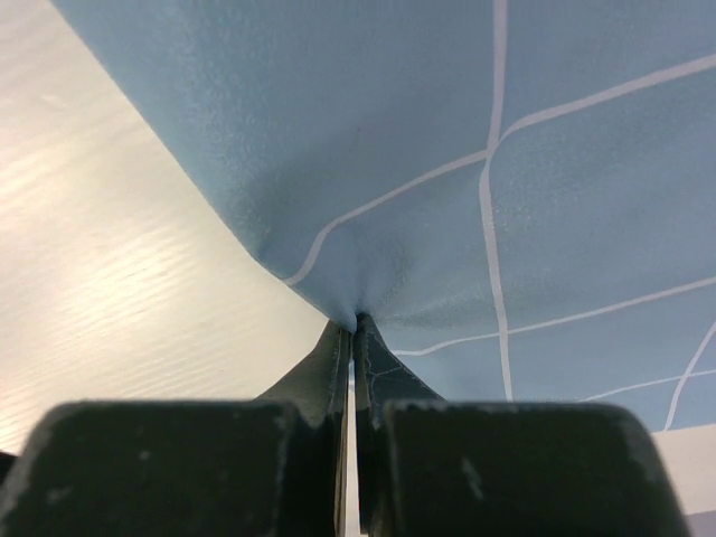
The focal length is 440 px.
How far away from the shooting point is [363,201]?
0.113m

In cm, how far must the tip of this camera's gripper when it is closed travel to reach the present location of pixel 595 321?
8.5

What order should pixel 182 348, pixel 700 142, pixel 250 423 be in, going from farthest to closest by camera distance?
pixel 182 348, pixel 700 142, pixel 250 423

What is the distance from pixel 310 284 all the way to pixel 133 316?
0.058 metres

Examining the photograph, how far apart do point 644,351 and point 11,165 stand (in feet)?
0.677

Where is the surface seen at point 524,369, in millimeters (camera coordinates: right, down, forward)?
(65, 39, 170)

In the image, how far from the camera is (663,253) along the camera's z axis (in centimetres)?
13.0

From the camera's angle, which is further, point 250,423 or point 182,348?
point 182,348

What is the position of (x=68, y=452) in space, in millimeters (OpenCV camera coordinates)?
(-21, 13, 32)

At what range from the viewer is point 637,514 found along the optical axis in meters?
0.029

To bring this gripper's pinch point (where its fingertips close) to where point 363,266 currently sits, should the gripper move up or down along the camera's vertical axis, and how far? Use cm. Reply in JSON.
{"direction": "up", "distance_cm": 1.8}

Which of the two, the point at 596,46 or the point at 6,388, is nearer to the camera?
the point at 596,46

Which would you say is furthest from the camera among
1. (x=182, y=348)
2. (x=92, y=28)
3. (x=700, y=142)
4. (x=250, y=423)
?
(x=182, y=348)

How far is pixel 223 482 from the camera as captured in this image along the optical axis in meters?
0.031

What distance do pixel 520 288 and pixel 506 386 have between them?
59 millimetres

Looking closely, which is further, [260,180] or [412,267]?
[412,267]

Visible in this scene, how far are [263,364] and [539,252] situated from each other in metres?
0.104

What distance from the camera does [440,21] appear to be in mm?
82

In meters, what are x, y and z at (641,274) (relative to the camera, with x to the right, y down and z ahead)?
(0.089, 0.001, 0.136)

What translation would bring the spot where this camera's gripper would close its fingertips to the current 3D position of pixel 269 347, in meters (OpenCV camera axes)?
(-0.030, 0.011, 0.006)

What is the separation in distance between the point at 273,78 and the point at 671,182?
10.3cm

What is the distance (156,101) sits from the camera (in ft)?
0.293

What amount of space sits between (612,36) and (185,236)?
10.7 cm

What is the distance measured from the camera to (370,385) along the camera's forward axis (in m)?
0.085

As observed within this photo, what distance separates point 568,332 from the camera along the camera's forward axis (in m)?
0.155

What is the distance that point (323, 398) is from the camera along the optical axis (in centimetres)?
7.8

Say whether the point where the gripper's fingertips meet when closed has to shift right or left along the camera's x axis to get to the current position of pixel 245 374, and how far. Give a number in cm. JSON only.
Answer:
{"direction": "left", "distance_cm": 4.2}
